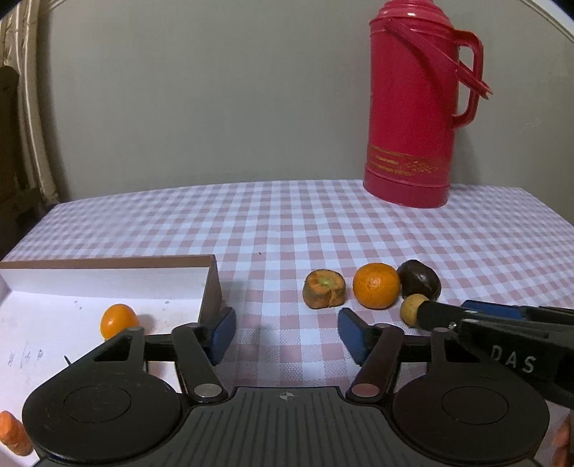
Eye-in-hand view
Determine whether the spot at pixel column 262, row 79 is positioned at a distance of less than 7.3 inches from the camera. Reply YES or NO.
NO.
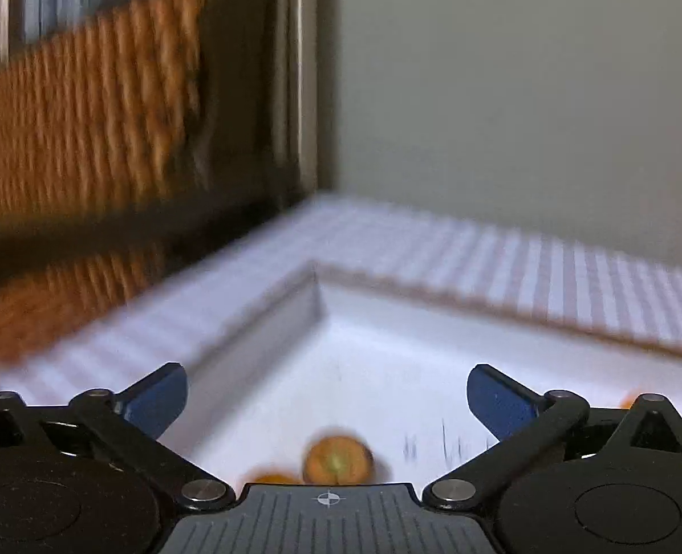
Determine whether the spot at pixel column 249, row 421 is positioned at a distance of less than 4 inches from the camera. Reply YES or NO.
NO.
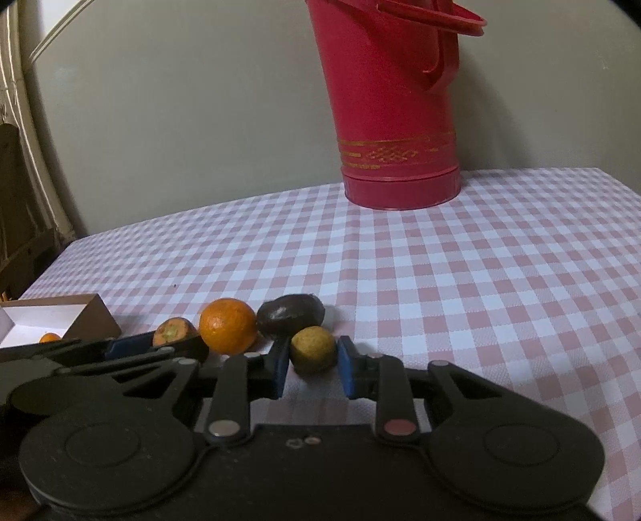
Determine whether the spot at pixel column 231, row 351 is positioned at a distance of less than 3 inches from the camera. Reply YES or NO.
NO.
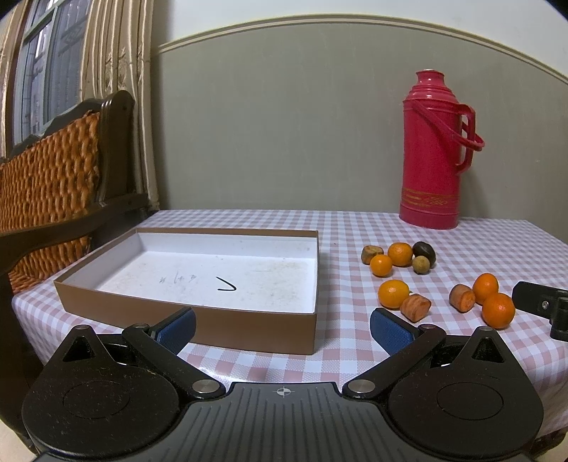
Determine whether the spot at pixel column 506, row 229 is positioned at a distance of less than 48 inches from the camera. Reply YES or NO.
YES.
